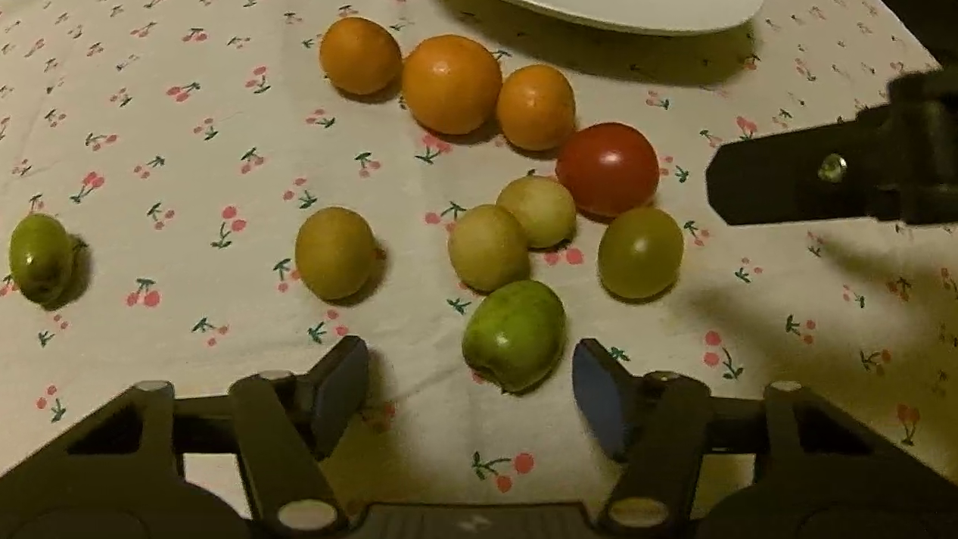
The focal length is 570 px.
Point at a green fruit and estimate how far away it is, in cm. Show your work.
Pixel: (514, 334)
Endpoints: (485, 378), (552, 290)
Span in the image = √((552 − 485)² + (378 − 290)²) = 111 px
Real span ≈ 3.2 cm
Depth = focal length × real span / span in the image = 570 × 3.2 / 111 = 16.4 cm
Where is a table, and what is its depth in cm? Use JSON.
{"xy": [102, 102], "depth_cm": 23.3}
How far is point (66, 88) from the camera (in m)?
0.24
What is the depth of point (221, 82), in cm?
24.3
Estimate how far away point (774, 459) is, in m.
0.07
